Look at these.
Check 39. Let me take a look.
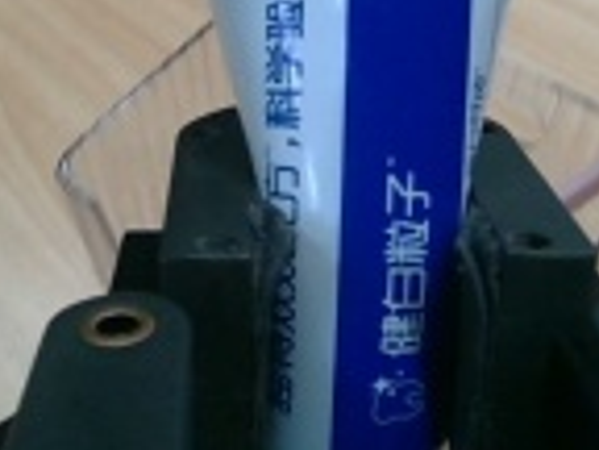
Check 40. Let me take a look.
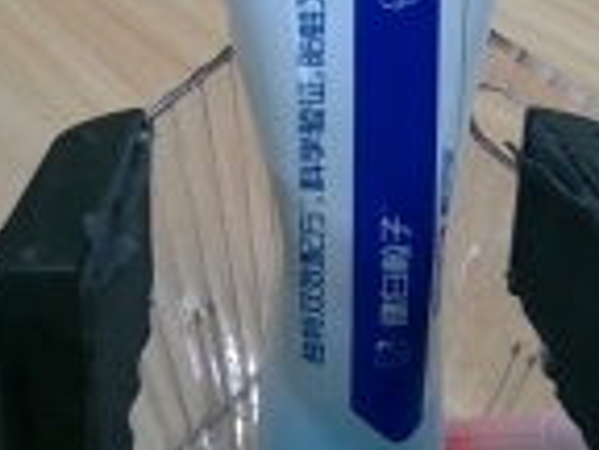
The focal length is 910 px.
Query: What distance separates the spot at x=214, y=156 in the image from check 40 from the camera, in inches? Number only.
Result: 6.1
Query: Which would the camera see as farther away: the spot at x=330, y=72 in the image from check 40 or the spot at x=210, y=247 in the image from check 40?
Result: spot at x=210, y=247 in the image from check 40
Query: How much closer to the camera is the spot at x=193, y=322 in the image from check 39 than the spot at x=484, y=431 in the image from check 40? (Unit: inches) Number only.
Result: 3.2
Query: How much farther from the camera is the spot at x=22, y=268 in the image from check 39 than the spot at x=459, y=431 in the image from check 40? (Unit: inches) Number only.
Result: 6.1
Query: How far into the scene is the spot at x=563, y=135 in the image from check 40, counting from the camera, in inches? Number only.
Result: 3.7
